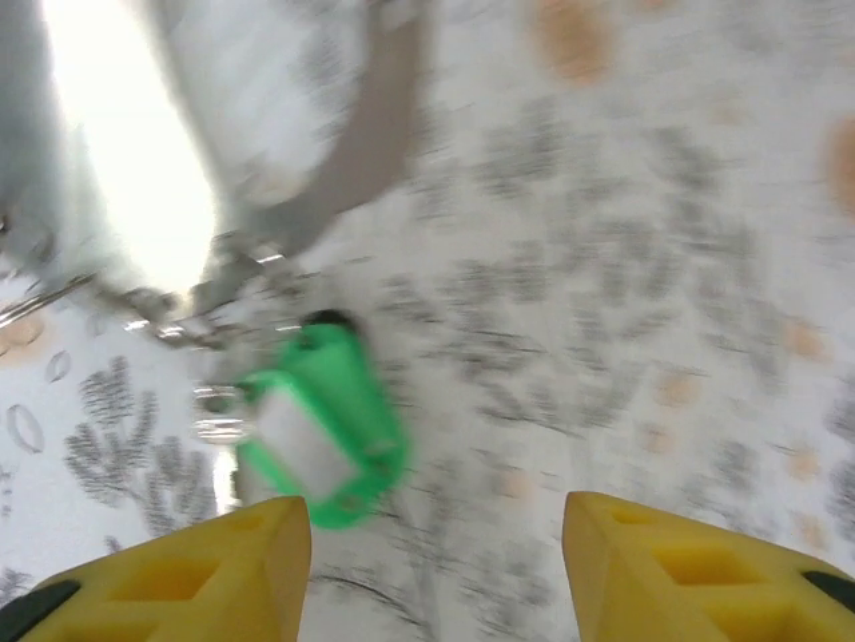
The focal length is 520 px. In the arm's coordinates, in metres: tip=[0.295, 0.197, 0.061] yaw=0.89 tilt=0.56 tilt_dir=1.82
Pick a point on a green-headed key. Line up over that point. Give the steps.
Green-headed key: at (321, 421)
Spot straight below the gripper: (373, 459)
Offset right in the image ~ -0.014 m
Offset up in the image ~ 0.011 m
Image right, in the arm's axes = (cos(yaw), sin(yaw)) = (cos(0.89), sin(0.89)) = (0.629, 0.777)
Image up, in the arm's axes = (-sin(yaw), cos(yaw)) = (-0.777, 0.629)
Move = offset right * image right + offset up * image up = -0.014 * (0.629, 0.777) + 0.011 * (-0.777, 0.629) = (-0.017, -0.004) m
Goal = tip + move = (0.295, 0.197) + (-0.017, -0.004) = (0.278, 0.193) m
Length of the move = sqrt((-0.017)**2 + (-0.004)**2) = 0.017 m
Lined up before moving (within 0.02 m)? 0.017 < 0.02, so yes
